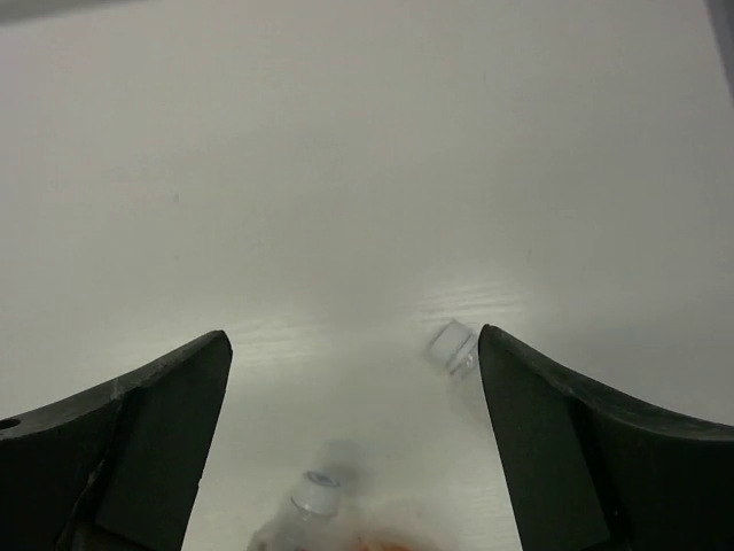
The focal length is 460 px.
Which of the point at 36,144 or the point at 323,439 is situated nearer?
the point at 323,439

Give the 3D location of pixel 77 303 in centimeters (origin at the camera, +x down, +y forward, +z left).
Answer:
(2.1, 37.6, 24.4)

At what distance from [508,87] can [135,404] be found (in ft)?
1.267

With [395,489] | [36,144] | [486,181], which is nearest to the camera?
[395,489]

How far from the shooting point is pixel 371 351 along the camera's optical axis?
1.150 feet

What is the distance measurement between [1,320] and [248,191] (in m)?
0.235

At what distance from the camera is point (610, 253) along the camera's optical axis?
351 millimetres

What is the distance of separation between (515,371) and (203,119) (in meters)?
0.379

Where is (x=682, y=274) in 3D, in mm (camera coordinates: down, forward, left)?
(-3, 344, -240)

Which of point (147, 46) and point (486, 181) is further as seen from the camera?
point (147, 46)

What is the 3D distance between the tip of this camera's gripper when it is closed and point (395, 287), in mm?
211

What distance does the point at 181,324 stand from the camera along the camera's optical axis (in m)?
0.366

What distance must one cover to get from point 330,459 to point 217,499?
0.300 ft

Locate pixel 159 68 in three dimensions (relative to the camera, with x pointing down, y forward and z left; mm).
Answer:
(-194, 414, 193)

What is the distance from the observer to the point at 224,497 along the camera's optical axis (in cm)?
33.9

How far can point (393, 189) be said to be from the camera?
0.374 m

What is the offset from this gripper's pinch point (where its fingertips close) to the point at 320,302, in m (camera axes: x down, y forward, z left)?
(-0.001, 0.212, 0.033)

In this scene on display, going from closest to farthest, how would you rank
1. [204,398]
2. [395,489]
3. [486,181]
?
[204,398], [395,489], [486,181]

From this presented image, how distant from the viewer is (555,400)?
0.088 meters

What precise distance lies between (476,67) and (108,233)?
34.8 cm

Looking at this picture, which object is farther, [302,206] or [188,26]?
[188,26]

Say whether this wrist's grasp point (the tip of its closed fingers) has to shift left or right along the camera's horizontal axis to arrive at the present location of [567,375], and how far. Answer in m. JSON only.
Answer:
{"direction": "right", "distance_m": 0.049}

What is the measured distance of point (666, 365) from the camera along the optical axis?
332mm

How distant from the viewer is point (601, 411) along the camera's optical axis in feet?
0.256

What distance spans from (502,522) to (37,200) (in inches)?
18.33

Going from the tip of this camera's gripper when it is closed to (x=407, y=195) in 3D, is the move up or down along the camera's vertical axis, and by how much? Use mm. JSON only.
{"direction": "up", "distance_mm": 87}

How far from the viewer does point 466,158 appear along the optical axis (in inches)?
14.76
